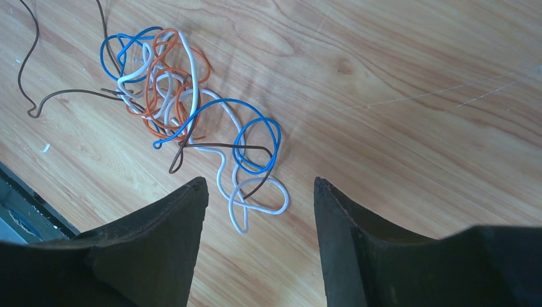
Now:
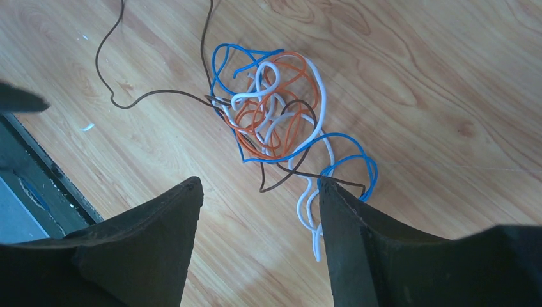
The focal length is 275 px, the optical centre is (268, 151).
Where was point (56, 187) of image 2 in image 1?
[39, 211]
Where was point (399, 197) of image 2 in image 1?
[308, 154]
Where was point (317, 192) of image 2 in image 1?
[237, 165]
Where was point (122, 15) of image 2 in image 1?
[38, 31]
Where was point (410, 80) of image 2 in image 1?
[281, 29]
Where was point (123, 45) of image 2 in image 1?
[49, 61]
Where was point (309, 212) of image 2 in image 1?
[236, 185]
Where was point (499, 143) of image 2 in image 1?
[377, 74]
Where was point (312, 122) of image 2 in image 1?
[212, 95]
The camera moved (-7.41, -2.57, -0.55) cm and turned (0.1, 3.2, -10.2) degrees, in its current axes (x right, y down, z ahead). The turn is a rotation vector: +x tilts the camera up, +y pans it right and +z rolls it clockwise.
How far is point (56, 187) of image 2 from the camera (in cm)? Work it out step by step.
In image 1: (39, 211)
Lens distortion: small
Without the rotation = (39, 211) rotated by (-0.1, -3.2, 10.2) degrees = (4, 170)
Disparity in x = 4 - 56 = -52 px
Pixels from centre = 4 - 268 = -264 px
Depth = (focal length * move right - pixels from centre * move ahead) / disparity = (275 * (-7.41) - (-264) * (-0.55)) / (-52) = (-2037.75 - 145.2) / (-52) = -2182.95 / (-52) = 42.0 cm
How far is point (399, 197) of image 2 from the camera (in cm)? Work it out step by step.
In image 1: (308, 154)
Lens distortion: small
Without the rotation = (308, 154) rotated by (-0.1, -3.2, 10.2) degrees = (291, 160)
Disparity in x = 291 - 399 = -108 px
Pixels from centre = 291 - 268 = 23 px
Depth = (focal length * move right - pixels from centre * move ahead) / disparity = (275 * (-7.41) - 23 * (-0.55)) / (-108) = (-2037.75 - (-12.65)) / (-108) = -2025.1 / (-108) = 18.8 cm
